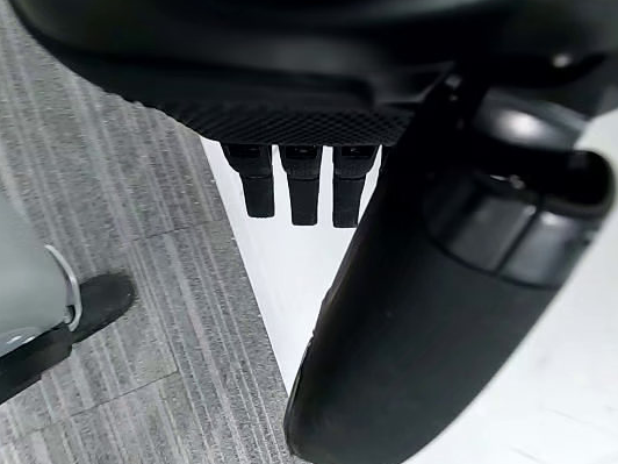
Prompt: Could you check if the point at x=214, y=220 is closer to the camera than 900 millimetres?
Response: yes

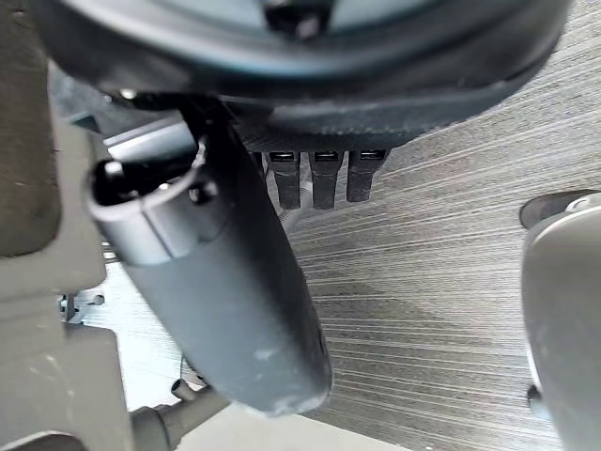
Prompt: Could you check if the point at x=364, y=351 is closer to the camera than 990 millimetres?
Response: yes

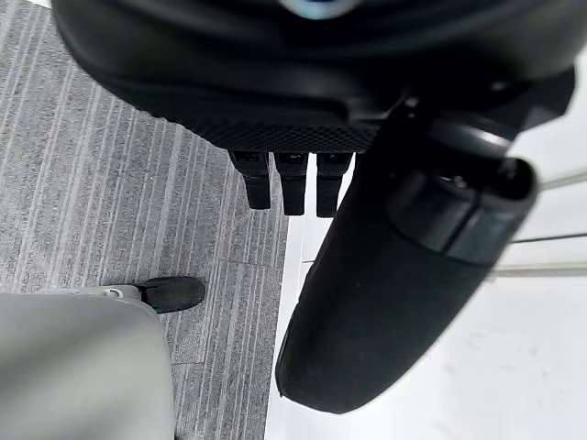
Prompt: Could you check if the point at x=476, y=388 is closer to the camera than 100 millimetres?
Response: no

